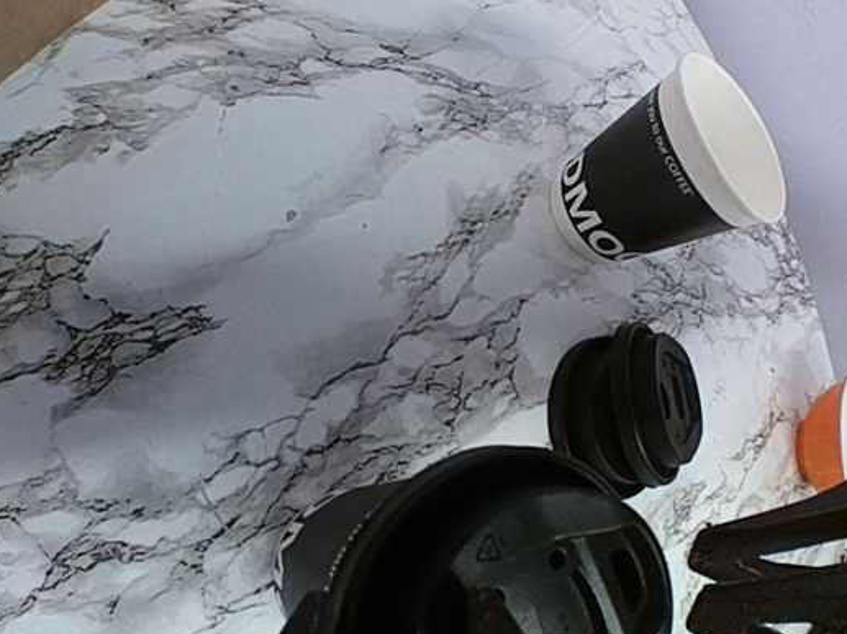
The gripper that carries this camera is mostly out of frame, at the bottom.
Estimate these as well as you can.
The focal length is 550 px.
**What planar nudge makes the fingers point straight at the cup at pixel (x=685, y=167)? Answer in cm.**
right 12.5 and up 6.1

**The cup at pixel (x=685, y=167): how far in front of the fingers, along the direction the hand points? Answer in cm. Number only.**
15.8

